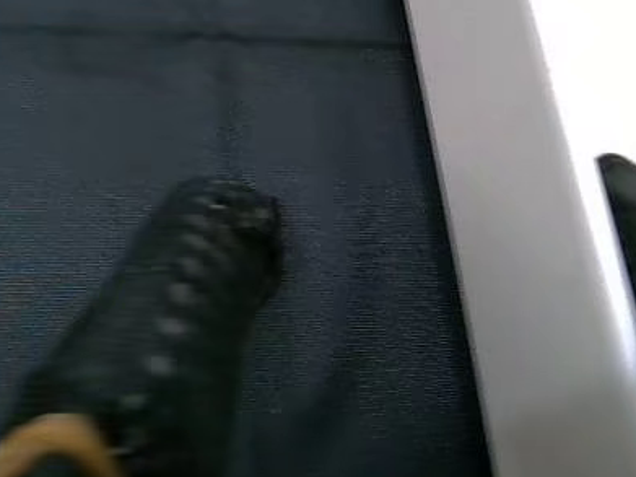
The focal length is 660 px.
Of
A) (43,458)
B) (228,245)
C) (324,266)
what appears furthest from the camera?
(324,266)

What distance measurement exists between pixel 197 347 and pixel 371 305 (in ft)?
0.17

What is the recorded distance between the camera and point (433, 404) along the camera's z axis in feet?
0.36

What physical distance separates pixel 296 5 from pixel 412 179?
4.5cm

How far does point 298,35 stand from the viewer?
5.22 inches

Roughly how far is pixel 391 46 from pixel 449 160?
1.84 inches

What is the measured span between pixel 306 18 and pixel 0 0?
58 millimetres

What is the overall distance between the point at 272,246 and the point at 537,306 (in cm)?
4.4

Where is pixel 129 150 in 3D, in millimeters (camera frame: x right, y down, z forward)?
(-33, -16, 118)

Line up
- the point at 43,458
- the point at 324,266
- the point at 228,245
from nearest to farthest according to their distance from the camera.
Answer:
the point at 43,458, the point at 228,245, the point at 324,266

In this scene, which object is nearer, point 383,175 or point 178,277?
point 178,277

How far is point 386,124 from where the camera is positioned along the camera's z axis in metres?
0.13

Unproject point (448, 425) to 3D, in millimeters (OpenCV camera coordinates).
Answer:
(21, 30, 109)

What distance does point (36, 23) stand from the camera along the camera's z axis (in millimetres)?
124

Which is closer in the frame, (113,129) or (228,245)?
(228,245)

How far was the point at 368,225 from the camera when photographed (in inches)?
4.64

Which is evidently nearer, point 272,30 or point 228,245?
point 228,245

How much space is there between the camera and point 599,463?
0.226ft

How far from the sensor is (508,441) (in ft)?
0.28

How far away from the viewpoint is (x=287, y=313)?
10.9 cm

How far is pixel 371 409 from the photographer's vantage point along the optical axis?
10.7 centimetres

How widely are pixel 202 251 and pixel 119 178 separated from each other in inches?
1.86

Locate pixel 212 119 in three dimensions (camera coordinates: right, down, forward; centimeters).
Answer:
(-2.0, -2.2, 12.3)
